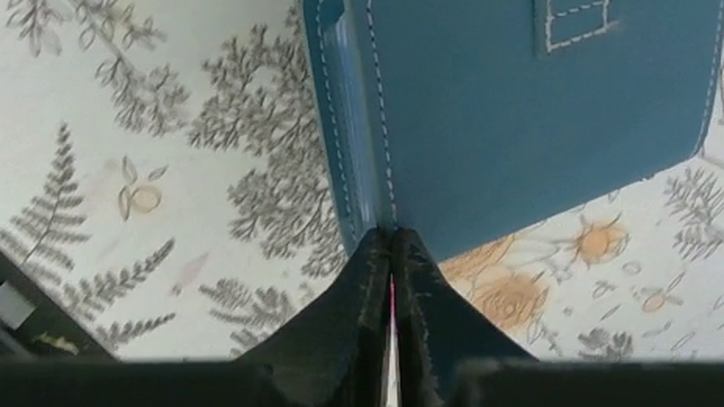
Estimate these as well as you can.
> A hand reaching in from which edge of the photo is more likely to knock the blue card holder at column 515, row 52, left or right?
Right.
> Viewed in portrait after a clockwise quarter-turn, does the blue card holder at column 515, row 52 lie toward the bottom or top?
Bottom.
